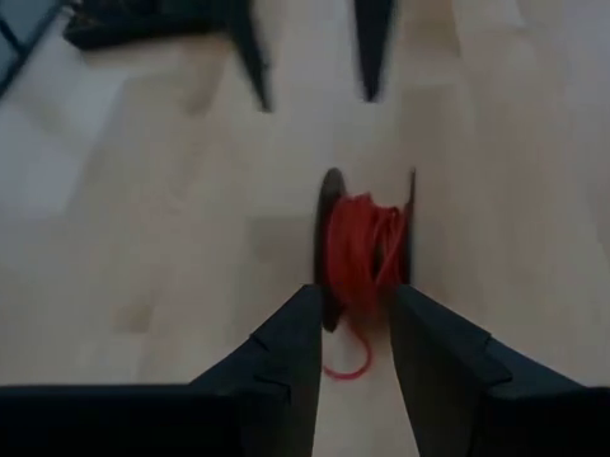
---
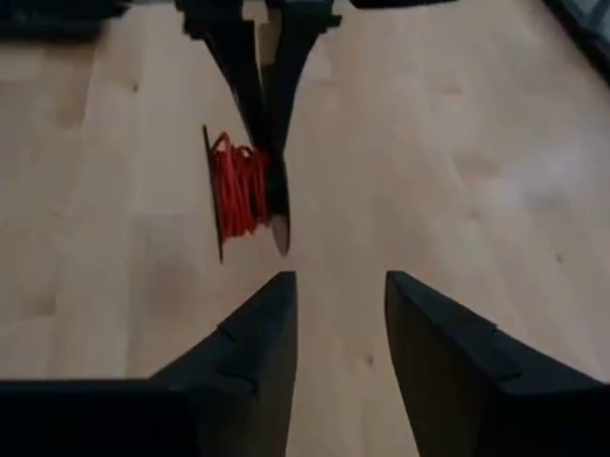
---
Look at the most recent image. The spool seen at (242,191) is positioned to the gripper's left.
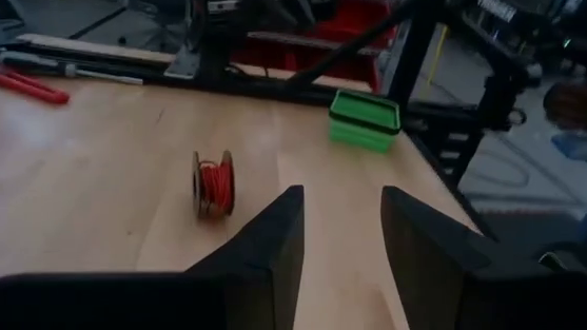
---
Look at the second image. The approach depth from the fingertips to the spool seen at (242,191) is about eleven centimetres.
